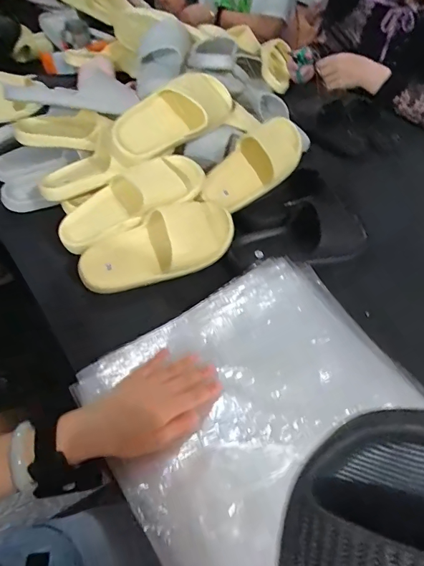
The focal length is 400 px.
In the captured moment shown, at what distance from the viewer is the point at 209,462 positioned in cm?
43.9

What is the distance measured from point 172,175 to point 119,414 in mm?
379

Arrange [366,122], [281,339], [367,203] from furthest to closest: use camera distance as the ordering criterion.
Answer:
1. [366,122]
2. [367,203]
3. [281,339]

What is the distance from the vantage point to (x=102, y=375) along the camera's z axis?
0.50m

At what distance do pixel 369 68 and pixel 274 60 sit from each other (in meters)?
0.24

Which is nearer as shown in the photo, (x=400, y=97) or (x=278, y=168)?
(x=278, y=168)

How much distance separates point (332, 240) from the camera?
66.8cm

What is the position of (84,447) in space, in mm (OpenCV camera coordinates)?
(-134, 174, 422)

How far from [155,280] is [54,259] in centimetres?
18.5

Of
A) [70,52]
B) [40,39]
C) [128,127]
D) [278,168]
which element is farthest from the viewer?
[40,39]

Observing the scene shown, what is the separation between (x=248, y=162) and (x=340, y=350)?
0.38m

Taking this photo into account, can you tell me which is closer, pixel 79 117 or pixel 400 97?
pixel 79 117

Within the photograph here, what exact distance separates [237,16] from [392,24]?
1.825 ft

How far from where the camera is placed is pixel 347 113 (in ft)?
3.17

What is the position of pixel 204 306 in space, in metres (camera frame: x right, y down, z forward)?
(-0.011, 0.033, 0.565)

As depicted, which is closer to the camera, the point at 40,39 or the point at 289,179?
the point at 289,179

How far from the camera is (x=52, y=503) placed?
583 millimetres

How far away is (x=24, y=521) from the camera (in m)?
0.57

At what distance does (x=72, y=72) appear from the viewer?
116.9 cm

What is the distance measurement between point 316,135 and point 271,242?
0.44 m

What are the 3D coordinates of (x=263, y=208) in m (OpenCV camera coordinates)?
(0.093, -0.135, 0.727)

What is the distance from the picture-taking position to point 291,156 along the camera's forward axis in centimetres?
75.1

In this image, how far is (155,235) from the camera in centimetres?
63.0
